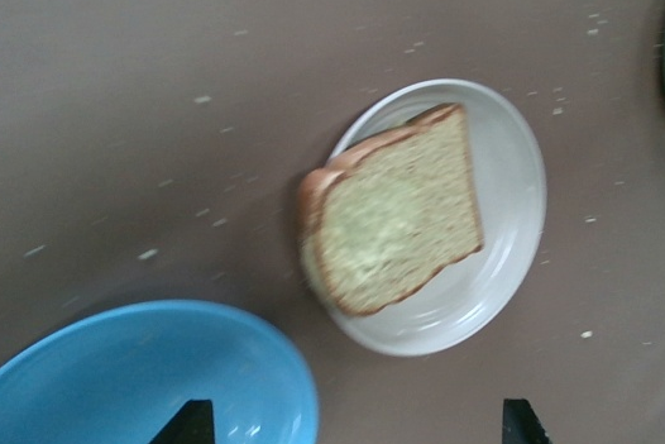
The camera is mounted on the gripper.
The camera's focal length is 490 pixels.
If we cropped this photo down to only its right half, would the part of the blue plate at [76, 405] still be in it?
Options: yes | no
no
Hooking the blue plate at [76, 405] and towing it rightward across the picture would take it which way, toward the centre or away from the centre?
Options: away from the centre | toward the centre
toward the centre
